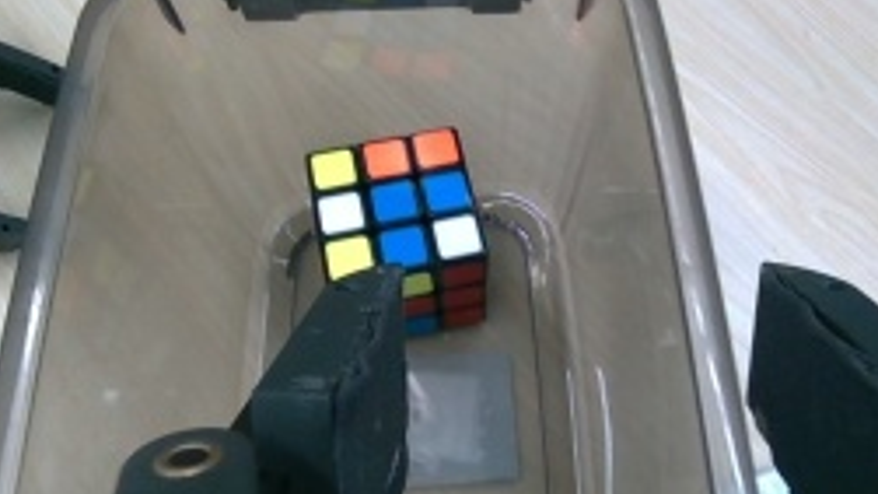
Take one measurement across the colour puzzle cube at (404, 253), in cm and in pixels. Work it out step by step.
Physical span ≈ 7.7 cm
Edges: (381, 138), (420, 334)
Span in the image = √((420 − 381)² + (334 − 138)²) = 200 px
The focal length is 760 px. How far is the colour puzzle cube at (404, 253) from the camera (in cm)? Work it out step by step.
Distance from the camera = focal length × physical span ÷ span in the image = 760 × 7.7 ÷ 200 = 29.3 cm
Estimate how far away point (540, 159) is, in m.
0.315
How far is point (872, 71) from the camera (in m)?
0.375
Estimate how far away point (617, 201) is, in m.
0.236
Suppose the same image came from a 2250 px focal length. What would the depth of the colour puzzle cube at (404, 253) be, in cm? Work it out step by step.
Distance from the camera = focal length × physical span ÷ span in the image = 2250 × 7.7 ÷ 200 = 86.6 cm
